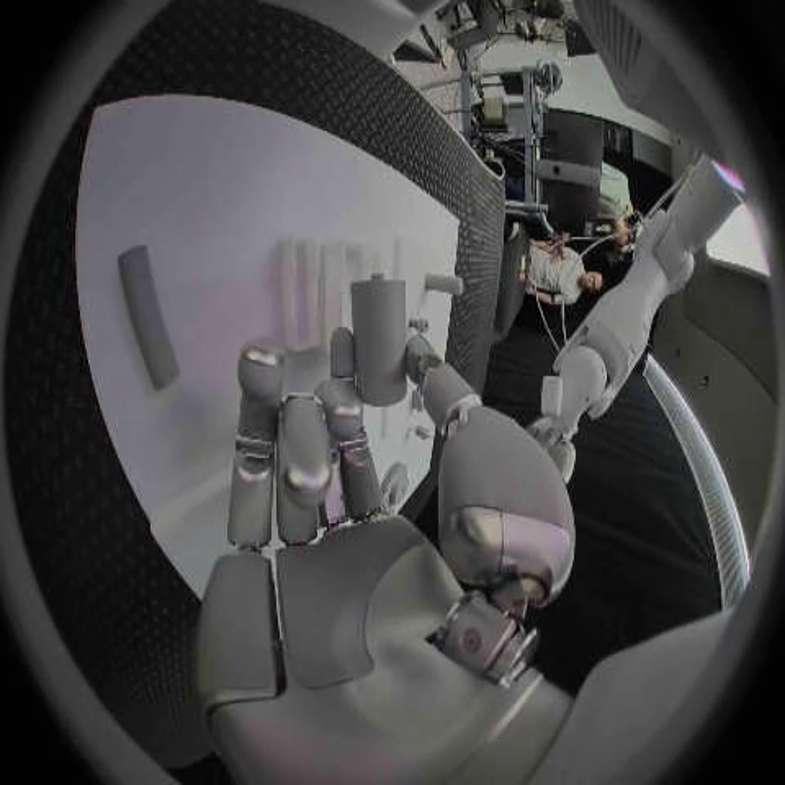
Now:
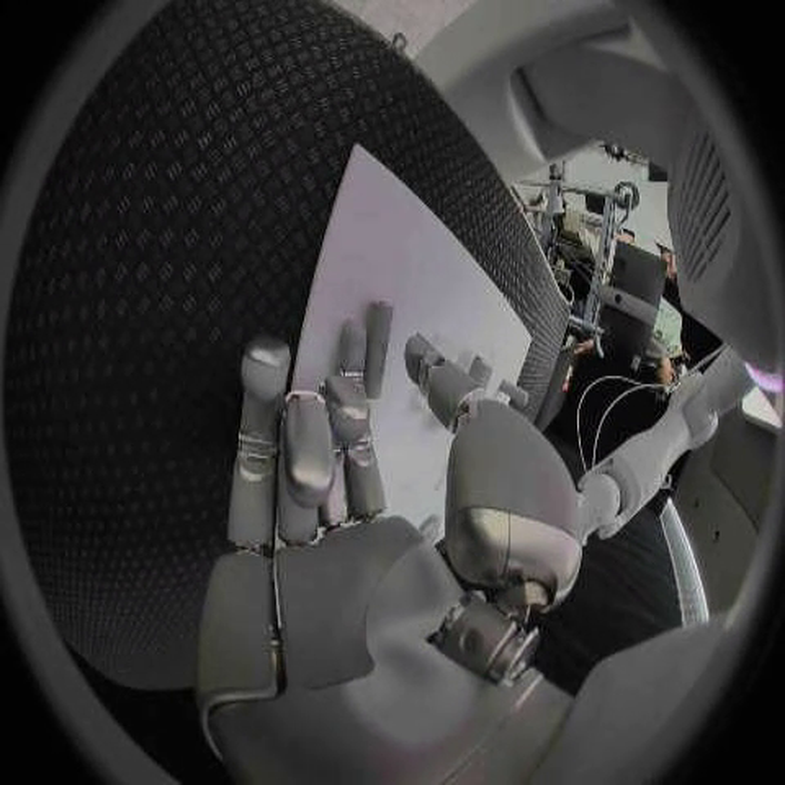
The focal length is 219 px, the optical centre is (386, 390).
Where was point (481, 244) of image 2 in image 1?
[327, 108]
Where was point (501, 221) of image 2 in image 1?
[357, 77]
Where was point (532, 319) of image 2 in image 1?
[453, 197]
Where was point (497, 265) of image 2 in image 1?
[368, 130]
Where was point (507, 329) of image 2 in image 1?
[414, 209]
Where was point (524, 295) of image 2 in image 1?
[429, 166]
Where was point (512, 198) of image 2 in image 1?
[372, 52]
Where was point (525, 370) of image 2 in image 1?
[463, 260]
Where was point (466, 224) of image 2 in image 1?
[290, 91]
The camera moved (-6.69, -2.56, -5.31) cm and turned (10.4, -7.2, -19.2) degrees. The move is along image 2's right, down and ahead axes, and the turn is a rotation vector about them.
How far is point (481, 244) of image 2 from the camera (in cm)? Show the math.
Match in image 1: (327, 108)
Lens distortion: too large to triangulate
Estimated depth ≈ 17.8 cm
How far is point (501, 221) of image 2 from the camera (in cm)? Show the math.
Match in image 1: (357, 77)
Lens distortion: too large to triangulate
Estimated depth ≈ 18.6 cm
